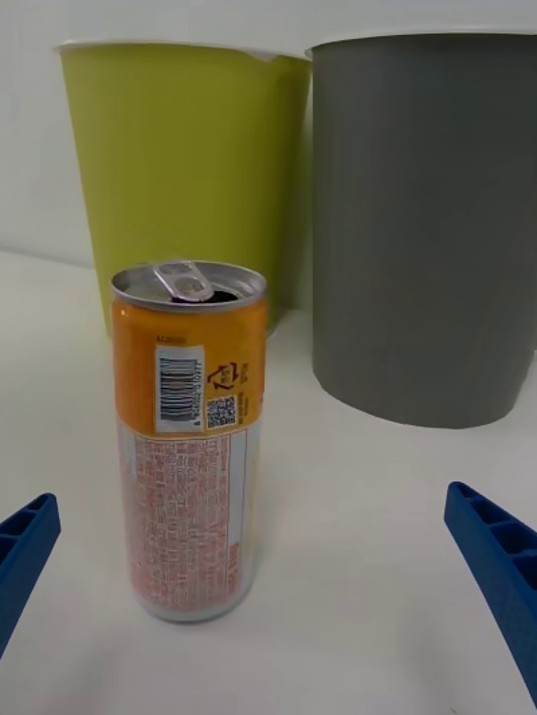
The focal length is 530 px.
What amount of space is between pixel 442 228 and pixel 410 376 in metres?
0.097

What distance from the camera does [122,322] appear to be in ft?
0.513

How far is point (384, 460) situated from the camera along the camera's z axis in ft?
1.051

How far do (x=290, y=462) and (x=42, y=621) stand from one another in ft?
0.513

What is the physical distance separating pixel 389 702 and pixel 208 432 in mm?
115

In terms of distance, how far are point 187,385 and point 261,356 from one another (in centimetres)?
2.8

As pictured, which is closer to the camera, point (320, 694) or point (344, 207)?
point (320, 694)

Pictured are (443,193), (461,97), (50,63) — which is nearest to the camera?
(461,97)

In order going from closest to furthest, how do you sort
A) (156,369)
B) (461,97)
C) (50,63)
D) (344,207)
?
(156,369), (461,97), (344,207), (50,63)

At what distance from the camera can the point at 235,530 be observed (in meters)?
0.196

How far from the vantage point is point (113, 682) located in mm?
184

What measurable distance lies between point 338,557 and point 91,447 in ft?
0.521

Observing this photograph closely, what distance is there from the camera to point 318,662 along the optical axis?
19.7 centimetres

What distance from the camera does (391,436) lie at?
0.347m

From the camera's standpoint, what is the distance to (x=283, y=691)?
186 mm

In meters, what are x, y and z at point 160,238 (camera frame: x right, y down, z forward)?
(-0.082, -0.091, 0.398)

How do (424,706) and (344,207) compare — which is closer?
(424,706)

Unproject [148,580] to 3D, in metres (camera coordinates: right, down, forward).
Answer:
(-0.046, 0.085, 0.199)

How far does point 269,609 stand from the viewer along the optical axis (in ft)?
0.710

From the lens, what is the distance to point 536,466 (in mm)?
325

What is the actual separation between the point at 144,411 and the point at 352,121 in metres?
0.221

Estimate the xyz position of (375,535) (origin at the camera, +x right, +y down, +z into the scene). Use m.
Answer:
(0.052, 0.088, 0.261)

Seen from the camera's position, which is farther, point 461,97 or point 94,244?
point 94,244
